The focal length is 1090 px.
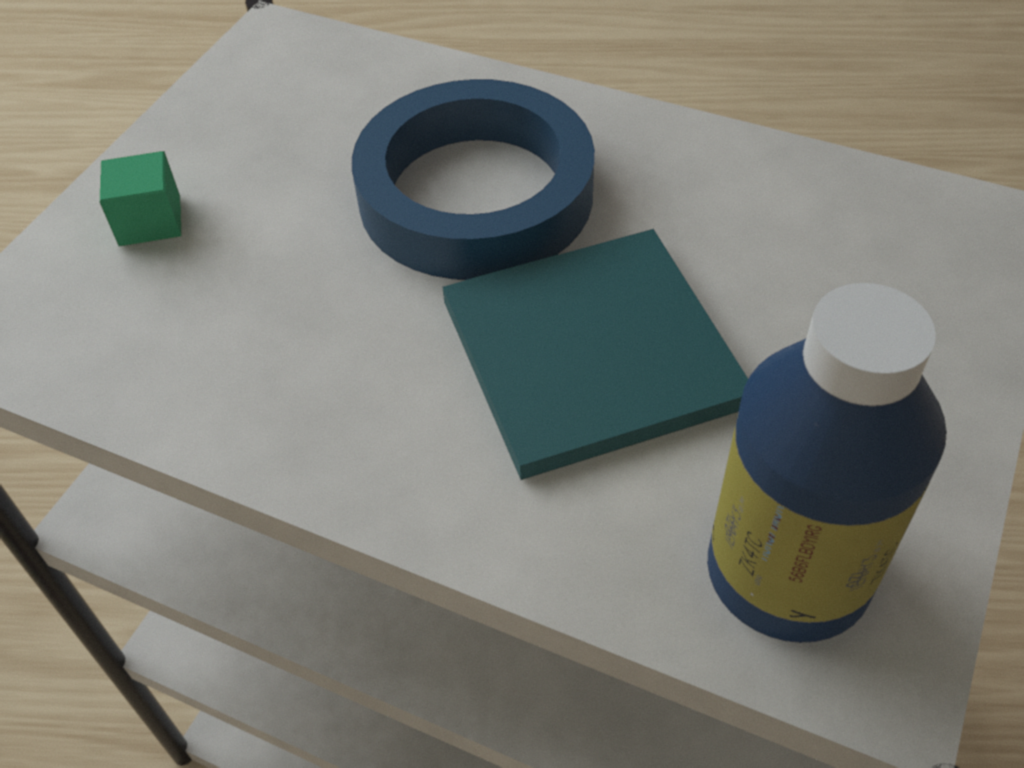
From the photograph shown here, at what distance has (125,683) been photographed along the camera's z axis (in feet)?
2.21

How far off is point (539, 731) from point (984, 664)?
478mm

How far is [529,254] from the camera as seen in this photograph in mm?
454

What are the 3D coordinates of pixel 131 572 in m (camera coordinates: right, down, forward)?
(-0.188, 0.093, 0.539)

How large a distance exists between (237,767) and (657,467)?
503 mm

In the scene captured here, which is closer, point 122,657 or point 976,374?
point 976,374

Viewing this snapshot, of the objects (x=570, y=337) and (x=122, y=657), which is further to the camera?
(x=122, y=657)

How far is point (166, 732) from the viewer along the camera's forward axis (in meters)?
0.74

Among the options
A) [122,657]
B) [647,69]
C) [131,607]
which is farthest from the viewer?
[647,69]

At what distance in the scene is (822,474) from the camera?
28.6cm

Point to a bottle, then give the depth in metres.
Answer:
(827, 466), 0.285 metres

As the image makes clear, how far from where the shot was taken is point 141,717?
2.345 ft

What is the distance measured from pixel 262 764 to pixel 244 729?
0.437ft

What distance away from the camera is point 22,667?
83.6cm

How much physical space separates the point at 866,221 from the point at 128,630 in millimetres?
647

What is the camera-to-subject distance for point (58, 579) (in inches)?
22.64

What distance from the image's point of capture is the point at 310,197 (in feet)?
1.62

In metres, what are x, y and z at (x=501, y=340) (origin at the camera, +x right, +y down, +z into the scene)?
(-0.004, -0.017, 0.424)
